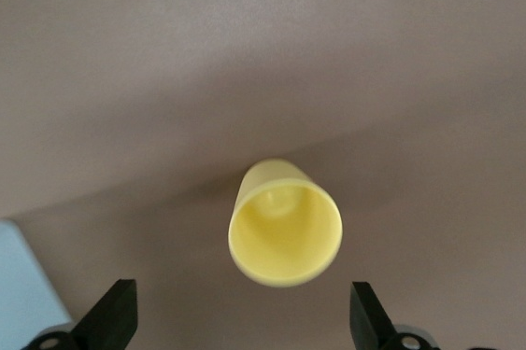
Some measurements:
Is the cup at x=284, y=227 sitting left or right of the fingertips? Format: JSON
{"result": "right"}

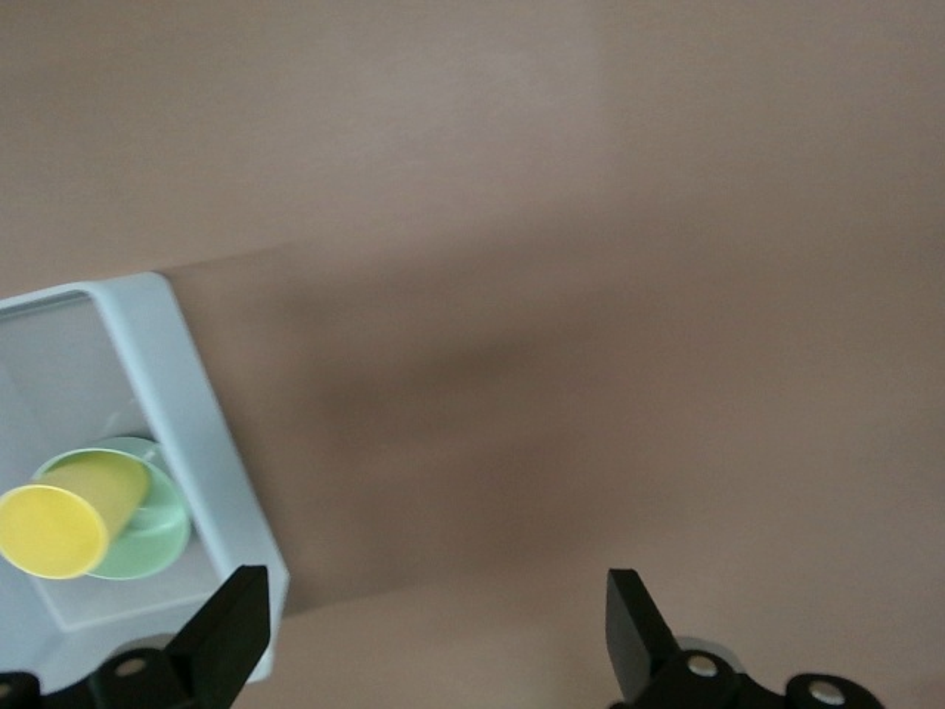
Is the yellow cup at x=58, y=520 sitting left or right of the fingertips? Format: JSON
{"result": "left"}

